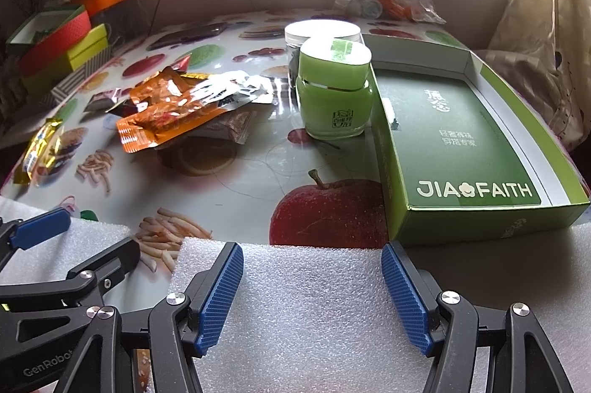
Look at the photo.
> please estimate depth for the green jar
Approximately 15.6 centimeters
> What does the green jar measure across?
Approximately 5.1 centimeters
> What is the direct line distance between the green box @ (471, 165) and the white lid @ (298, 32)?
Approximately 17.9 centimeters
